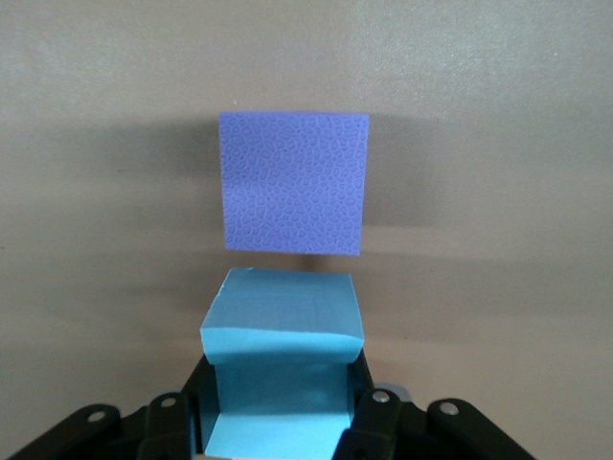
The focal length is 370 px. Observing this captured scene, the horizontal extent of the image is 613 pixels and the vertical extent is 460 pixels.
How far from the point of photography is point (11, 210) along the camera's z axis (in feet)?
0.788

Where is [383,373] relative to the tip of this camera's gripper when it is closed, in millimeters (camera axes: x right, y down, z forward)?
(63, 40, 97)

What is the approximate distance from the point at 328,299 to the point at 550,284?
6.29 inches

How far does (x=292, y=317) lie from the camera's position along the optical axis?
14.0cm

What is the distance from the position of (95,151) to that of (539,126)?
10.07 inches

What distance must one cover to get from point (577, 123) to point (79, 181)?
291 mm

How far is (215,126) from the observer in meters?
0.212

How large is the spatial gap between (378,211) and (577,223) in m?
0.115

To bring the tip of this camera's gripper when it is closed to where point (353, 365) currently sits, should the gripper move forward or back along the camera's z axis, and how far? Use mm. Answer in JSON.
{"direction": "back", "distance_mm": 24}

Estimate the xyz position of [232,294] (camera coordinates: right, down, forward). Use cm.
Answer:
(-3.2, 2.6, 15.5)

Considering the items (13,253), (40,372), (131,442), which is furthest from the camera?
(40,372)

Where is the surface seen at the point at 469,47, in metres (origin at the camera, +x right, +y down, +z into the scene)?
(0.083, -0.095, 0.189)

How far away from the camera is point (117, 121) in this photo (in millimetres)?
216

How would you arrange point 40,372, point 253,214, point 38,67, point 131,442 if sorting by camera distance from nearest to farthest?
point 131,442
point 253,214
point 38,67
point 40,372

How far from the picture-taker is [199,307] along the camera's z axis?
0.834 feet

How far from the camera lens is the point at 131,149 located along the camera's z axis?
0.724 ft

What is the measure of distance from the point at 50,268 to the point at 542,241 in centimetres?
32.0

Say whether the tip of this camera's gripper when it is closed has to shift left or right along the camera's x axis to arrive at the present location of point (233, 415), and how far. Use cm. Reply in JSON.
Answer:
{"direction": "left", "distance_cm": 1.9}

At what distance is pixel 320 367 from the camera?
13.8cm

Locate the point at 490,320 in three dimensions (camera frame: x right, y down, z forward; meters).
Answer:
(0.119, 0.058, 0.240)

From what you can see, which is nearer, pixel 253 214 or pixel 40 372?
pixel 253 214

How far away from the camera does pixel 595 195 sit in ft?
0.684

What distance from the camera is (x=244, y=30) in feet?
0.638

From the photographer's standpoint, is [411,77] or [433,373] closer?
[411,77]

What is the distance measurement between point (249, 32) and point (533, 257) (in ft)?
0.686

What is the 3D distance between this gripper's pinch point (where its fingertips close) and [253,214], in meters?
0.069

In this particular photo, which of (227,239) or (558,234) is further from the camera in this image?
(558,234)
